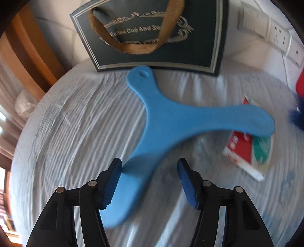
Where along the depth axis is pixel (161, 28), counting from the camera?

0.129 metres.

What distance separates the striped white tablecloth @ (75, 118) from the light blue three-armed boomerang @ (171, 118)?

0.174 metres.

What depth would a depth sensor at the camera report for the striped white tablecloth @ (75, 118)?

0.190 metres.

